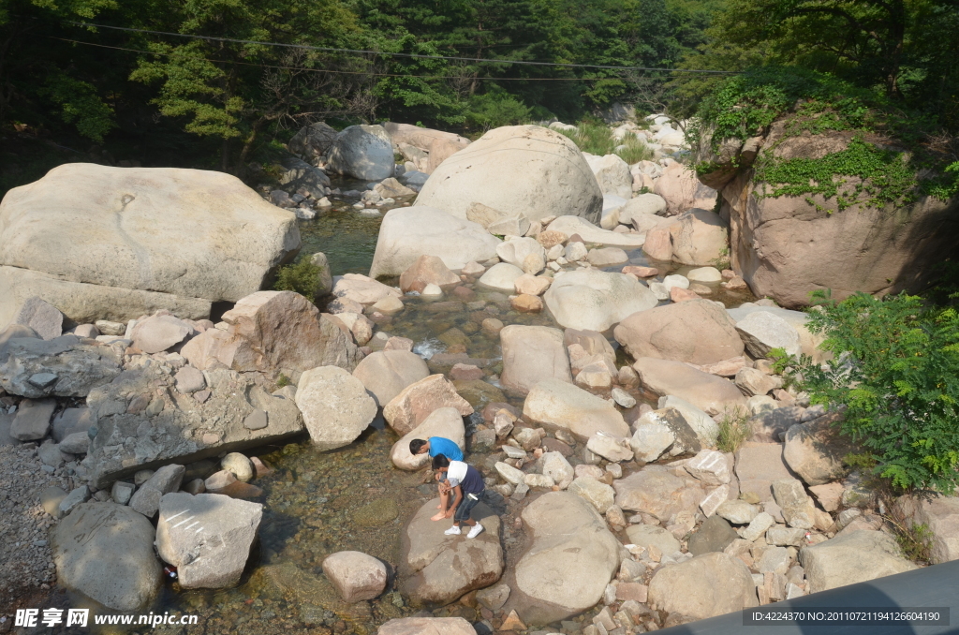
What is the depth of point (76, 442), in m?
7.320
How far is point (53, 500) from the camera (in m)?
6.715
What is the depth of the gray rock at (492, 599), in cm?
600.0
